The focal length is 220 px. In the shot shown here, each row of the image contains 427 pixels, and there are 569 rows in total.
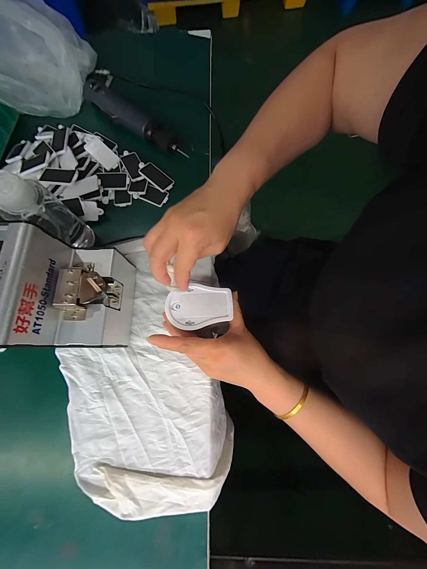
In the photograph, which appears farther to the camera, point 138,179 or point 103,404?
point 138,179

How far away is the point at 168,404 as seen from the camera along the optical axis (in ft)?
0.999

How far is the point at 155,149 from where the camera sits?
0.403 meters

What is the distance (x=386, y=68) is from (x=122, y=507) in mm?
547

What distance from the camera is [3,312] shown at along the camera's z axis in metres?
0.201

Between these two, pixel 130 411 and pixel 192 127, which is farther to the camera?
pixel 192 127

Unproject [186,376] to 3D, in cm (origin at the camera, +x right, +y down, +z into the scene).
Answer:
(-3.8, 13.2, 31.4)

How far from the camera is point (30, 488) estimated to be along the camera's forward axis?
1.039 m

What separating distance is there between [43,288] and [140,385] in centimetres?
17.9

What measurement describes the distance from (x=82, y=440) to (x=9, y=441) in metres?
1.312

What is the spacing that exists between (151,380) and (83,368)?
0.334ft

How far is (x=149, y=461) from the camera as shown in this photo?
28.8cm

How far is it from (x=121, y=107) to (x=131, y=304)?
1.225ft

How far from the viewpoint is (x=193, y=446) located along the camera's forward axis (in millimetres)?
288

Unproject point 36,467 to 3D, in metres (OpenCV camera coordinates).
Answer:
(-0.885, 0.918, 1.093)

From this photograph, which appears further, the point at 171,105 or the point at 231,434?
the point at 171,105

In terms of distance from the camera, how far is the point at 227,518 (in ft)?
2.301

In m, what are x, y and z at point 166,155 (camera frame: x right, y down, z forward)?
(-0.088, -0.239, 0.403)

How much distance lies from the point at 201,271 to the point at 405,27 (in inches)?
12.64

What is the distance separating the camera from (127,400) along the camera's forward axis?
30.8cm

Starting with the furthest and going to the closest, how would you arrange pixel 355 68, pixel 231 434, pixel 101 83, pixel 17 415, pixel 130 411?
pixel 17 415 > pixel 101 83 > pixel 231 434 > pixel 130 411 > pixel 355 68

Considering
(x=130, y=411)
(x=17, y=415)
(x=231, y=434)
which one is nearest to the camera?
(x=130, y=411)

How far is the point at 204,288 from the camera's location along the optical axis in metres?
0.298
